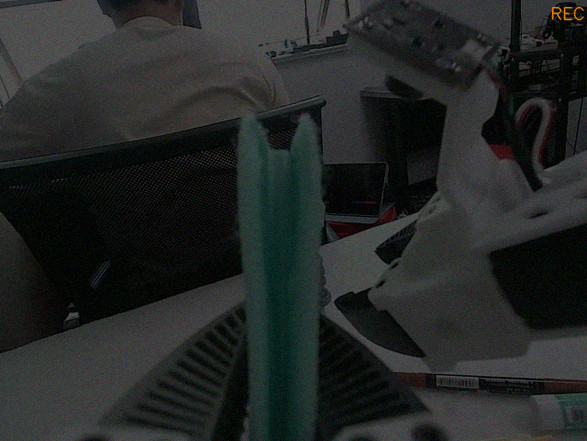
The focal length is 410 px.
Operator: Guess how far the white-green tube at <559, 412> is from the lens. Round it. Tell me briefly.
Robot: Roughly 23cm.
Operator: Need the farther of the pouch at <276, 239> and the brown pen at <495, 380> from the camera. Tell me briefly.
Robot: The farther one is the brown pen.
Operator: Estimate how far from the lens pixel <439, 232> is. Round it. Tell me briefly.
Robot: 14cm, roughly.
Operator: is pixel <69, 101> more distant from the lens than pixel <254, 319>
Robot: yes
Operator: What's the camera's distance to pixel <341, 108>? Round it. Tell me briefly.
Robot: I'd estimate 235cm.
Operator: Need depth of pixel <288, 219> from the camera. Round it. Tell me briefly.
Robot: I'd say 10cm.
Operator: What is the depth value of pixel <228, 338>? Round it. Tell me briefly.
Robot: I'd say 11cm.
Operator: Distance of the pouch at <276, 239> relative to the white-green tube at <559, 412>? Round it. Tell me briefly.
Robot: Roughly 22cm in a straight line.
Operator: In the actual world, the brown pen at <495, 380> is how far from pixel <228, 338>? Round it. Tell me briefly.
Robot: Around 24cm, point to point.
